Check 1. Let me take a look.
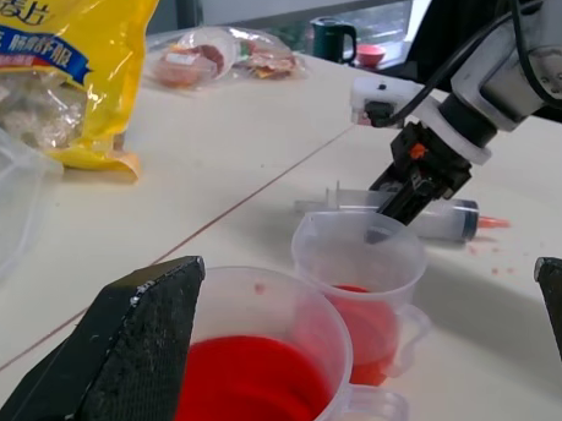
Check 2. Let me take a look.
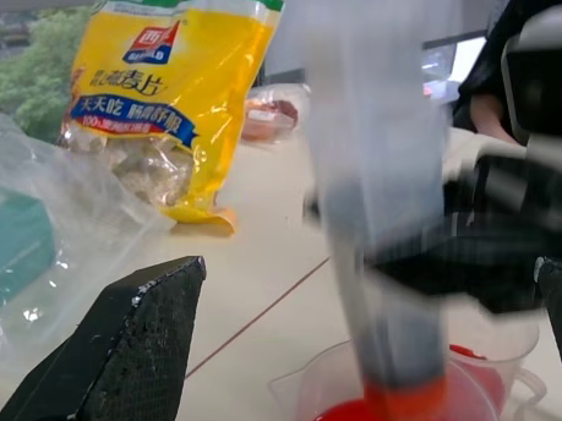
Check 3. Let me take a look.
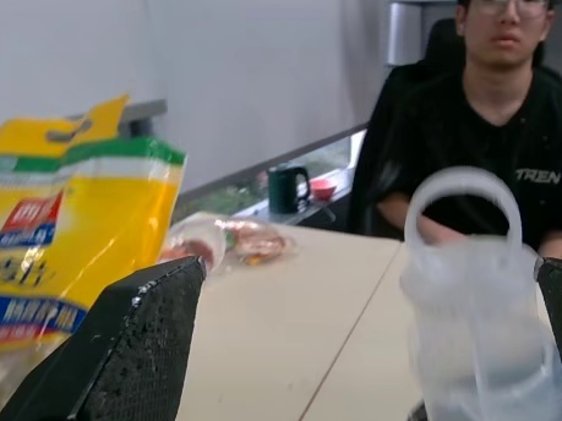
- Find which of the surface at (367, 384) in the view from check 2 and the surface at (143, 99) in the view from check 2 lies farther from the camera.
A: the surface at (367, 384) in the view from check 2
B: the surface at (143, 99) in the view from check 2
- B
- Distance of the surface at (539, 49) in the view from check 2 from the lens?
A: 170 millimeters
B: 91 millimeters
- A
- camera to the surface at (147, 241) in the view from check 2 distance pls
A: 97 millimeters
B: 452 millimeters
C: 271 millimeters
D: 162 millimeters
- B
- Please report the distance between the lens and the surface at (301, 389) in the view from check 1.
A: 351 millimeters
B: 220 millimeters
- B
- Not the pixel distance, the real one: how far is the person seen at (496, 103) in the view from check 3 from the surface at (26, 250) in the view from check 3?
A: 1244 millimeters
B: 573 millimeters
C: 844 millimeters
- C
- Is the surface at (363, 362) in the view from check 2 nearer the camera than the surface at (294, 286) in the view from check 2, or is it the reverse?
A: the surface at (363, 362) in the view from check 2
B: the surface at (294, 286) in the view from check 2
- A
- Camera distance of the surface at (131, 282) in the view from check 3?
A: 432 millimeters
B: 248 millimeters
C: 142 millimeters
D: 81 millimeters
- D
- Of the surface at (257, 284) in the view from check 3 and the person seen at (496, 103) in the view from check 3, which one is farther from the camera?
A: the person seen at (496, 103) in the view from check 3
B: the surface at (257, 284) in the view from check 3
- A
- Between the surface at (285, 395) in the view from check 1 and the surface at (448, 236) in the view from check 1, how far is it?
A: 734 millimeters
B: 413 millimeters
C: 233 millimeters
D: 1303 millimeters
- C
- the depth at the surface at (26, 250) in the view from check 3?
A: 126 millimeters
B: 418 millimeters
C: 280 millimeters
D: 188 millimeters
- B
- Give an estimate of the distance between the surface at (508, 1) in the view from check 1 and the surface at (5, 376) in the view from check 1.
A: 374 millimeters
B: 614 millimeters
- A
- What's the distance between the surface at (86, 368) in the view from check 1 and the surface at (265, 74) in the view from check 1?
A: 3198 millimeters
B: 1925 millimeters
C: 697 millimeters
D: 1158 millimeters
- C
